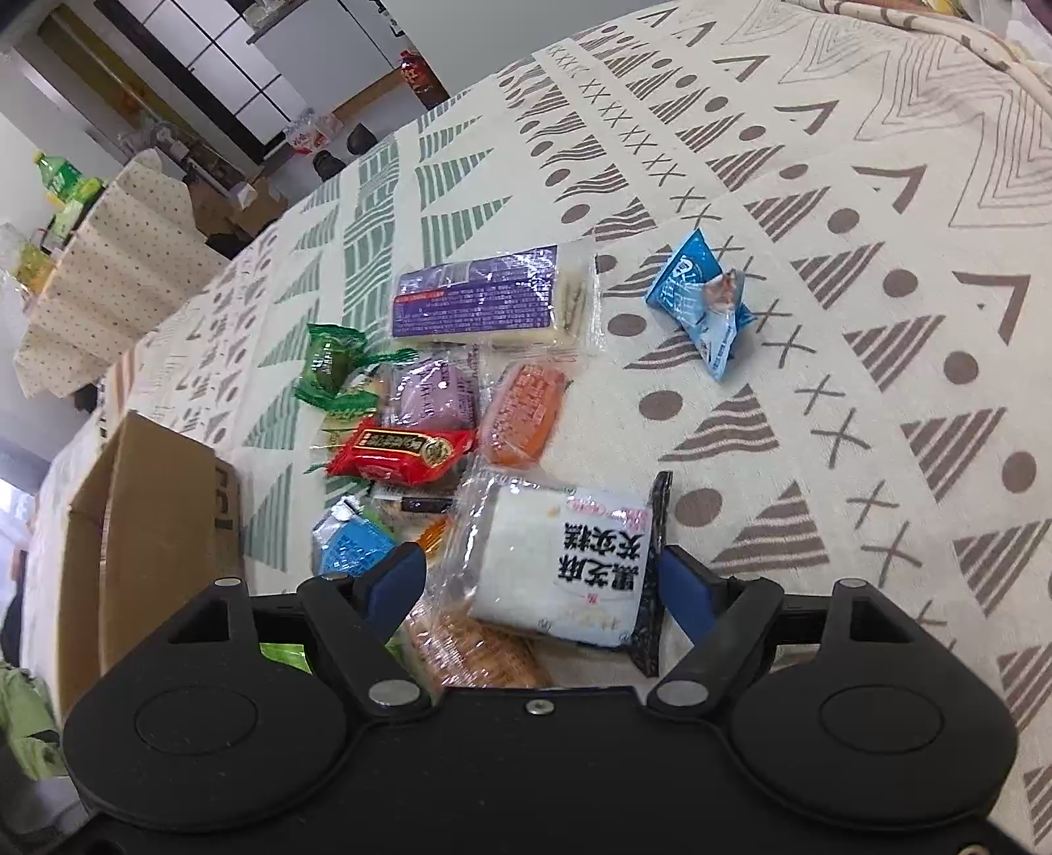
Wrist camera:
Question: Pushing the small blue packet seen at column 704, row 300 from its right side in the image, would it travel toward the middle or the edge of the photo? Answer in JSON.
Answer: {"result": "the middle"}

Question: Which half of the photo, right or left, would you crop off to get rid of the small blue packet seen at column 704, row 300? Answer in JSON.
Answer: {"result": "right"}

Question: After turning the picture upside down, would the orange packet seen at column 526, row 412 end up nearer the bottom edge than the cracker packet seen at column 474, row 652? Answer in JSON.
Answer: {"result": "yes"}

